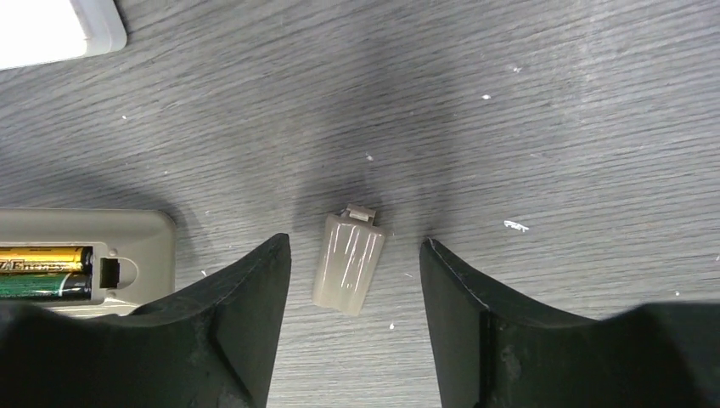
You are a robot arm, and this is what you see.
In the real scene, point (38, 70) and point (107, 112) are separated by 2.9 cm, point to point.
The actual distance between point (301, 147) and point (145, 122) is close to 6.5 cm.
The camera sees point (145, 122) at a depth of 14.5 cm.
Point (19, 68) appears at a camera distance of 14.2 cm.
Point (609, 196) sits 12.9 cm from the camera.
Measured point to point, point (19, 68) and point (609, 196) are 22.7 cm apart.
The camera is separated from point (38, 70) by 14.1 cm.
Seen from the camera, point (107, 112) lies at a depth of 14.5 cm.
